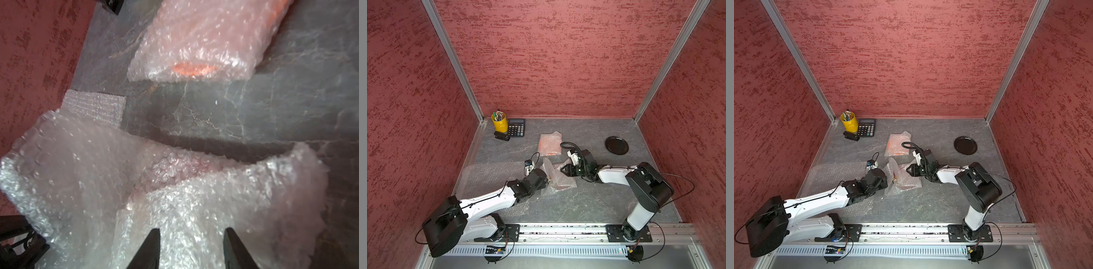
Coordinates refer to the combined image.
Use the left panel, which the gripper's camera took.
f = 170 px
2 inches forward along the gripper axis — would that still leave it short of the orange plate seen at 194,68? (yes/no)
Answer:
yes
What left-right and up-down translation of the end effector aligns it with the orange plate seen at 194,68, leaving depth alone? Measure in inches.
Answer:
right 0.2, then up 3.1
